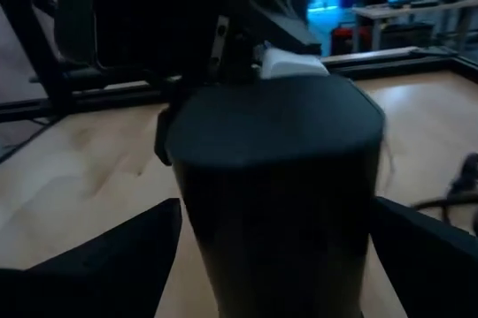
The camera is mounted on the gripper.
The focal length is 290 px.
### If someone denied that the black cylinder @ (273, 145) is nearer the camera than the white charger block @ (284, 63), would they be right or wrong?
Wrong.

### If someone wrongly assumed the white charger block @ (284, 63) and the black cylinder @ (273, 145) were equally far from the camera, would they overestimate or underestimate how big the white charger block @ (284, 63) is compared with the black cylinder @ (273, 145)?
Underestimate.

